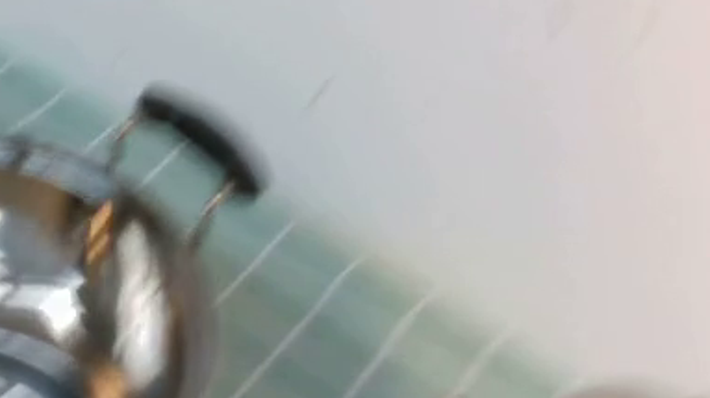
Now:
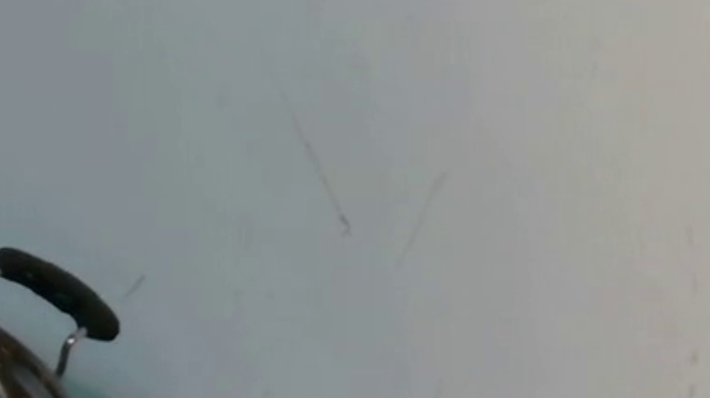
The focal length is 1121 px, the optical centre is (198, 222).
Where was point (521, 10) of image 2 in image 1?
out of view
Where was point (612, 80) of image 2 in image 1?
out of view
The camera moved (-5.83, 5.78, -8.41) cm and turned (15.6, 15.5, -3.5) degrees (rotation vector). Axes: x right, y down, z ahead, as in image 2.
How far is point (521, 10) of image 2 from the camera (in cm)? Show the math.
Match in image 1: out of view, so can't triangulate
Depth: about 61.0 cm
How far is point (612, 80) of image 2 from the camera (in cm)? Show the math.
Match in image 1: out of view, so can't triangulate
Depth: about 60.2 cm
